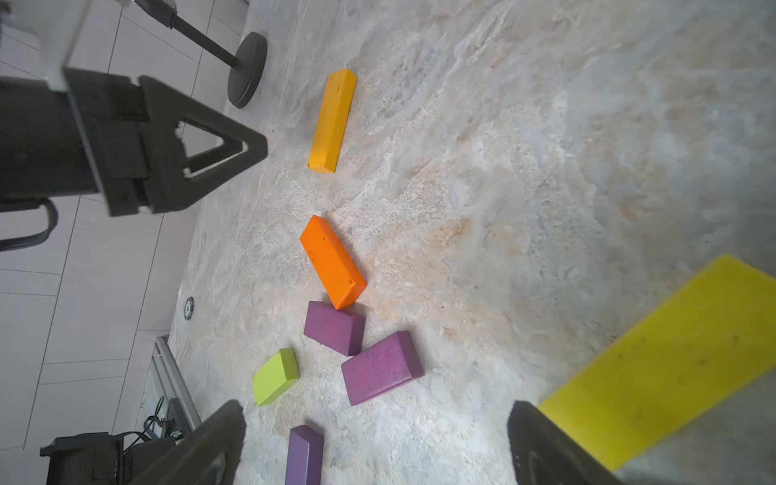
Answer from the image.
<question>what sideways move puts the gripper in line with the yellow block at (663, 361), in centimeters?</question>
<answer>The lateral shift required before the jaws line up with the yellow block at (663, 361) is 10.6 centimeters right.</answer>
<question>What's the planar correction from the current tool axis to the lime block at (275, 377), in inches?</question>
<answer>The alignment correction needed for the lime block at (275, 377) in the end effector's frame is 4.0 inches left and 5.2 inches down.</answer>
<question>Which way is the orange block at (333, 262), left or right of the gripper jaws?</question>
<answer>To grasp the orange block at (333, 262), the jaws have to slide left.</answer>
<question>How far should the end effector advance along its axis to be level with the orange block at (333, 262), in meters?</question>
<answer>The remaining forward travel before the fingers are even with the orange block at (333, 262) is 0.145 meters.</answer>
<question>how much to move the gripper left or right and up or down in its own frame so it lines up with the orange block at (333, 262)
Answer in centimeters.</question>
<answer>Aligning the claw with the orange block at (333, 262) in the tool frame takes 3.9 centimeters left and 2.1 centimeters down.</answer>
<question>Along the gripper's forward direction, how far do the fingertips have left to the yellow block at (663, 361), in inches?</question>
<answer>Measured along the approach axis, the fingertips are short of the yellow block at (663, 361) by 0.5 inches.</answer>
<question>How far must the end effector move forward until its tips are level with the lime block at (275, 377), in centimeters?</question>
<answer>Along the gripper's pointing direction, the lime block at (275, 377) lies ahead of the fingertips by 12.8 centimeters.</answer>
